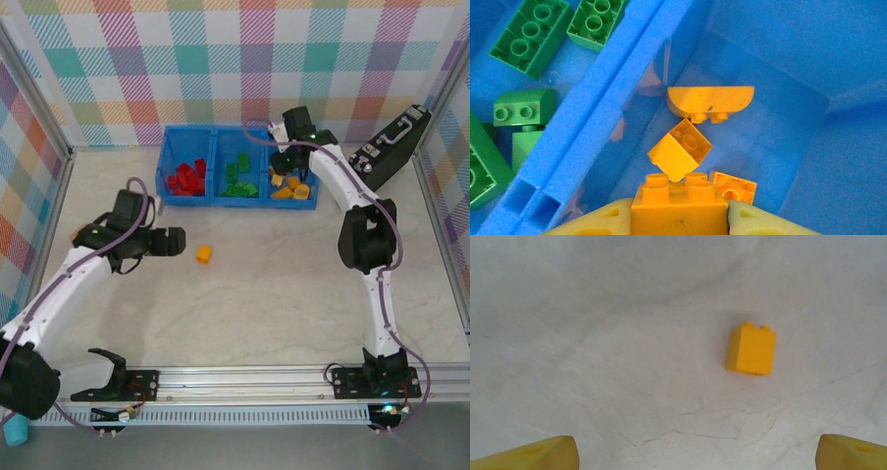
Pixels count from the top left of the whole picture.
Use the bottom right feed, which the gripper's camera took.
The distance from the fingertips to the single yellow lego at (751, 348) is 0.154 meters.
